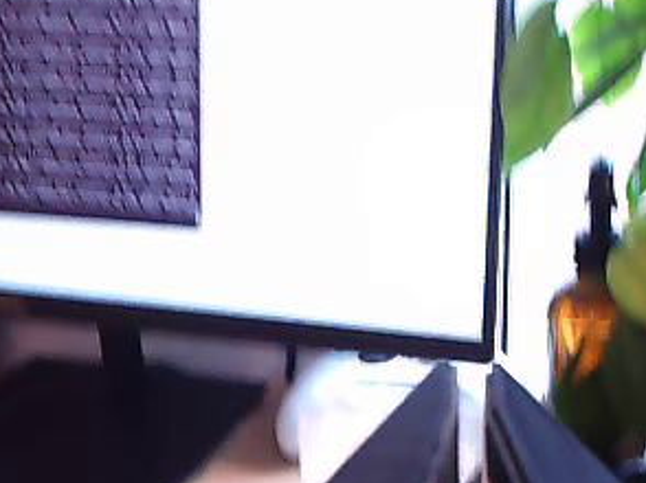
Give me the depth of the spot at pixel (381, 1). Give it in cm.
roughly 46.7 centimeters

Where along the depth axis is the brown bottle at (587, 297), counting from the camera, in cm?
roughly 55.6 centimeters

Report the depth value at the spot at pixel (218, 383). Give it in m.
roughly 0.712 meters

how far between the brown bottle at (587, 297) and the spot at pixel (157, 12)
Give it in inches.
roughly 11.0 inches

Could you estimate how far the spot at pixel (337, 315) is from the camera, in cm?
roughly 51.7 centimeters

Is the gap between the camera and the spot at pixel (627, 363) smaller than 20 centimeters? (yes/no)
no

